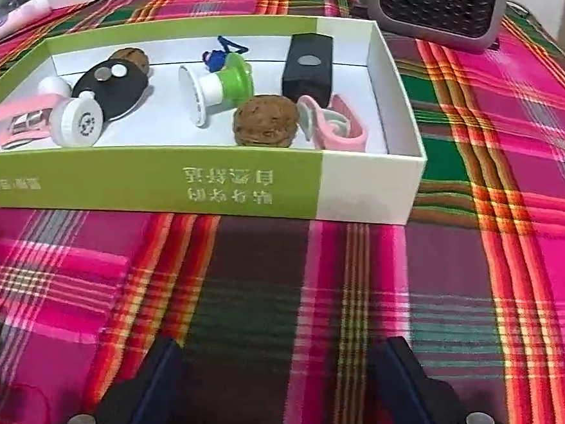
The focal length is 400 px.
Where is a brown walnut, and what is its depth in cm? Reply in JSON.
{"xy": [267, 121], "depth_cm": 17.0}
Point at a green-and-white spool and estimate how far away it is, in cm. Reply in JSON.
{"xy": [215, 87], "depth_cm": 18.6}
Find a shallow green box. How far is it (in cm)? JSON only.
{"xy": [125, 187], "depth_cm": 15.0}
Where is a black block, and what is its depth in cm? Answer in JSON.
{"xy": [308, 66], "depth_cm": 19.9}
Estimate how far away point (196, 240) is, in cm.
15.4
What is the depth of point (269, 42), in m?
0.233
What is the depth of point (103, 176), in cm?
14.5
